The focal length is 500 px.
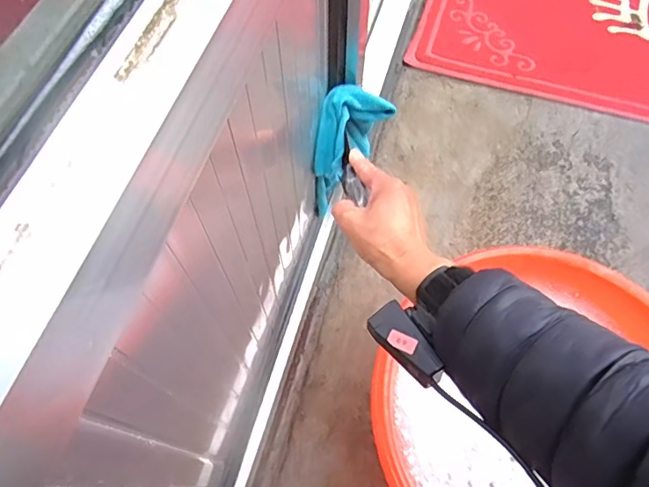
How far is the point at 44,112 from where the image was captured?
6.05 inches

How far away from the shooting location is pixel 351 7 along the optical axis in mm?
476

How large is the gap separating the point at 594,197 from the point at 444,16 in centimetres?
42.4

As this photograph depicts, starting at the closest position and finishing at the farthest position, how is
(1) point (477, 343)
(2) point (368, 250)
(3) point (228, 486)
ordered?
(1) point (477, 343) → (2) point (368, 250) → (3) point (228, 486)

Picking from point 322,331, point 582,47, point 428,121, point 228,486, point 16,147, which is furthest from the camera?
point 582,47

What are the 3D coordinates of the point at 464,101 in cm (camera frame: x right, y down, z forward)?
(22.8, -23.1, 81.7)

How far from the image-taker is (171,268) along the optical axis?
1.666 feet

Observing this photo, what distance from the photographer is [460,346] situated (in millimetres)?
358

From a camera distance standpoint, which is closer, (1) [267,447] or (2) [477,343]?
(2) [477,343]

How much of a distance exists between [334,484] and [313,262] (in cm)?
26.1

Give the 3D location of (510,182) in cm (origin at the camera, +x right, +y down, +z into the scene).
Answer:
(27.8, -9.1, 75.0)

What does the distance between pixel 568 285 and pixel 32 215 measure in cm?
58.1

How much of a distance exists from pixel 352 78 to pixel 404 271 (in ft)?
0.790

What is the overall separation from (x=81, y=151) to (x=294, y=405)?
48.9cm

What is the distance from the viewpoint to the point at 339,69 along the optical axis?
1.747 ft

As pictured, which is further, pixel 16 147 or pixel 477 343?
pixel 477 343

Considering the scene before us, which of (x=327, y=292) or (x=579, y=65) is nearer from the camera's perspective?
(x=327, y=292)

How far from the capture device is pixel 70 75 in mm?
160

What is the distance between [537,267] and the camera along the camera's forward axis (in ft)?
1.918

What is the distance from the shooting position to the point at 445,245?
711mm

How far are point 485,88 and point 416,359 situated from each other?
0.597 m

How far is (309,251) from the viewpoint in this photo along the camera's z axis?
630 millimetres

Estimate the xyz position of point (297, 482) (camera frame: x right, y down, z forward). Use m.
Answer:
(-0.030, 0.268, 0.564)
